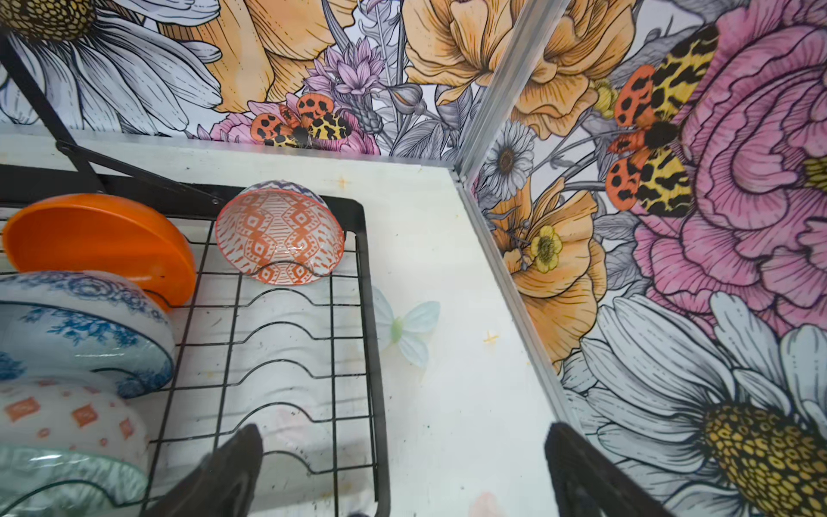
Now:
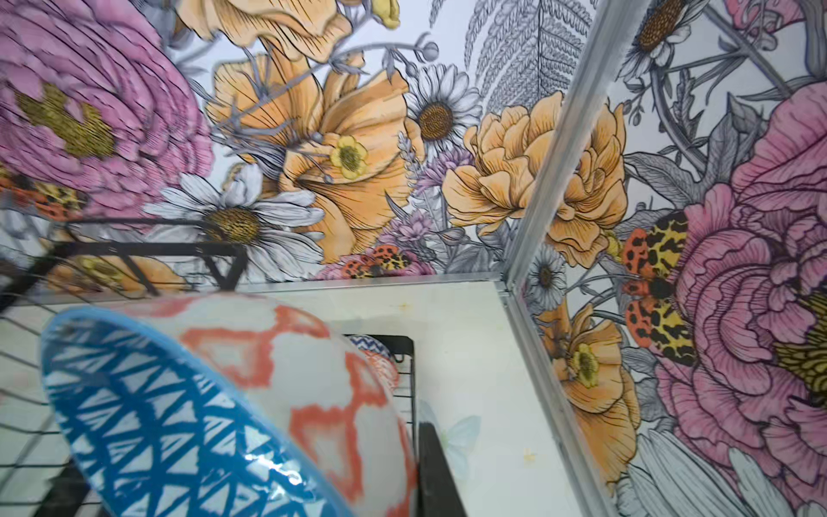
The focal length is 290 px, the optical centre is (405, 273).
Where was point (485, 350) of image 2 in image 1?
[440, 234]
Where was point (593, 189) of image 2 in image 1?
[588, 30]
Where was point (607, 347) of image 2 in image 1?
[576, 222]
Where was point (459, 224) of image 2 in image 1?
[416, 80]
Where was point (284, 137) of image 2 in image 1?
out of view
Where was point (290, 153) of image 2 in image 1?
out of view
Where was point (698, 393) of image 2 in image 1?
[686, 244]
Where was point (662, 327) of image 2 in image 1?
[653, 181]
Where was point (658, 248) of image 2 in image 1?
[667, 84]
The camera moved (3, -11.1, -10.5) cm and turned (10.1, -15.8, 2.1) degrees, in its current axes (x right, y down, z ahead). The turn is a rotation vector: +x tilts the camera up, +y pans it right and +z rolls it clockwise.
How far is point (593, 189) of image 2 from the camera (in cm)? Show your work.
Match in image 1: (588, 30)
Lens distortion: small, but non-square pixels can throw off triangulation
Estimated depth ≈ 43.1 cm
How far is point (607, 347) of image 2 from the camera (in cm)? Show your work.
Match in image 1: (576, 222)
Lens distortion: small
With the camera's turn undone = (576, 222) rotated by (-10.1, 15.8, -2.1) degrees = (702, 259)
Parallax in x = 702 - 607 = 95 px
Pixels from centre = 702 - 405 = 297 px
Depth = (focal length · move right - pixels from centre · move ahead) / parallax = (290 · 3 - 297 · (-10.5)) / 95 = (870 - (-3118.5)) / 95 = 3988.5 / 95 = 42.0 cm
